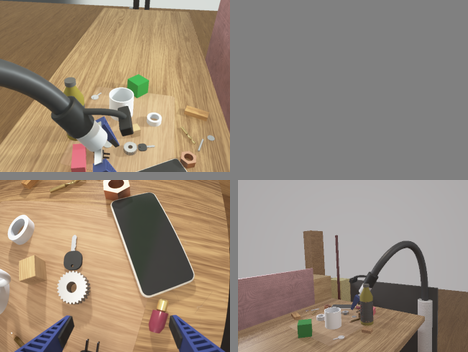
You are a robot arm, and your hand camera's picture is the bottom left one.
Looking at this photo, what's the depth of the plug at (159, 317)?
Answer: about 14.0 cm
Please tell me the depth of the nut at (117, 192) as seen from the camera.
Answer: about 18.9 cm
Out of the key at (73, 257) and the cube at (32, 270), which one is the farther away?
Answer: the key
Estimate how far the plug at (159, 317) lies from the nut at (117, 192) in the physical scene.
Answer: about 17.1 cm
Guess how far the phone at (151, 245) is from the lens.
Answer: about 17.3 cm
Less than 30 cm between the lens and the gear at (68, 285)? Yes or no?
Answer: yes
